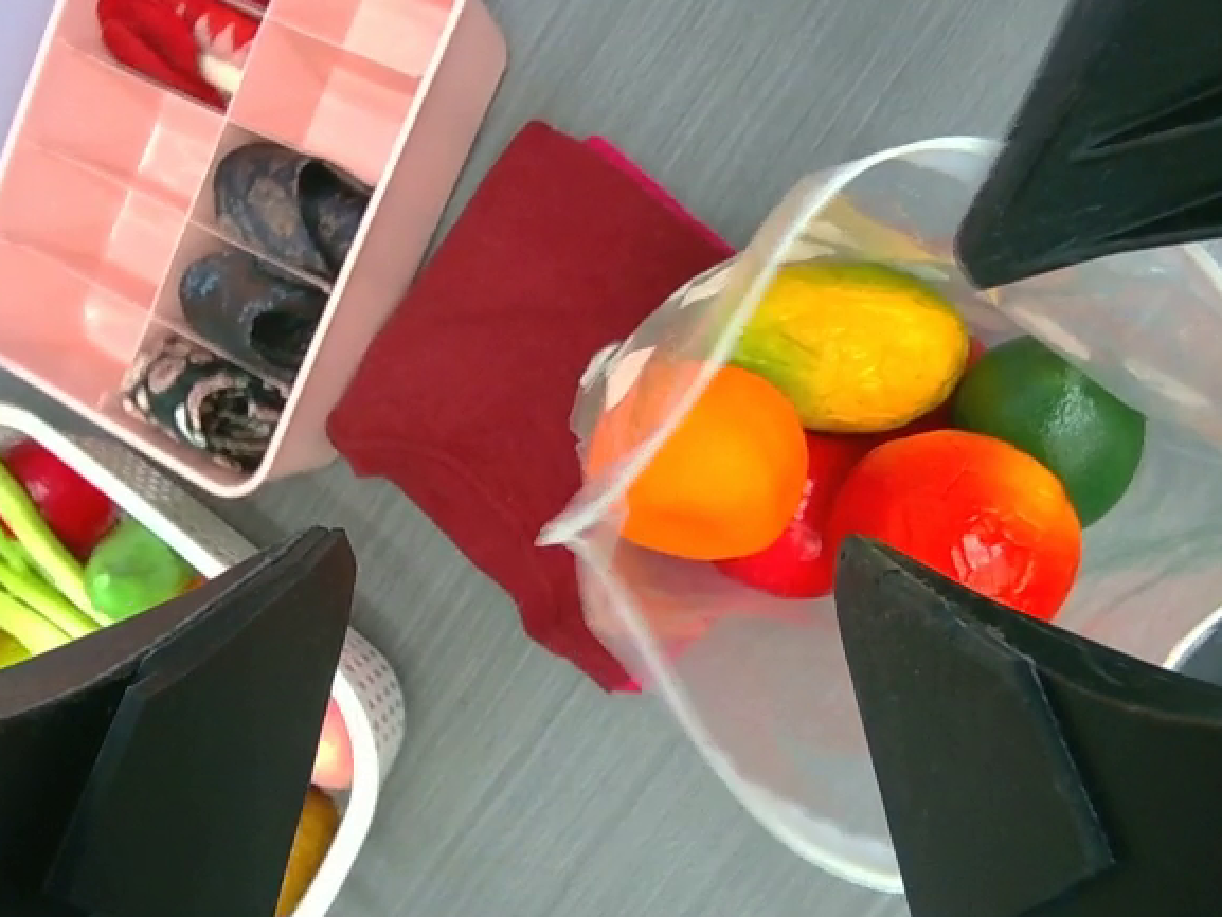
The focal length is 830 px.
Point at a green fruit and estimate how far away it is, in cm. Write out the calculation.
Position in the image: (1019, 394)
Edge pixels: (977, 363), (1130, 484)
Span in pixels = √((1130 − 977)² + (484 − 363)²) = 195 px
True span ≈ 6.5 cm
Depth = focal length × true span / span in pixels = 830 × 6.5 / 195 = 27.7 cm
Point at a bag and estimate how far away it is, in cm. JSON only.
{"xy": [1203, 532], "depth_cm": 39.9}
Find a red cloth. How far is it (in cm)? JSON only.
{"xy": [562, 255], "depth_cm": 43.9}
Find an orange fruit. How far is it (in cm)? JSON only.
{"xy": [968, 505], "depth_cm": 25.7}
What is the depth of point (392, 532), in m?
0.505
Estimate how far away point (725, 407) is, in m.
0.271
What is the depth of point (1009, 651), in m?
0.088
